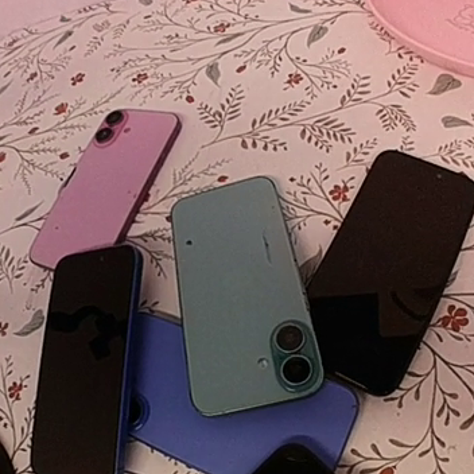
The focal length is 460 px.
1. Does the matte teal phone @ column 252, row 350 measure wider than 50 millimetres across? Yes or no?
yes
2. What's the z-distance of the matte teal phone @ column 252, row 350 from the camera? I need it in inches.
~9 inches
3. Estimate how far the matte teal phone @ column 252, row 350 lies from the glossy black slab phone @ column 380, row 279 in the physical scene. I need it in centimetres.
~8 centimetres
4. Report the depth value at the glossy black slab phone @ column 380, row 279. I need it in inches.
~10 inches
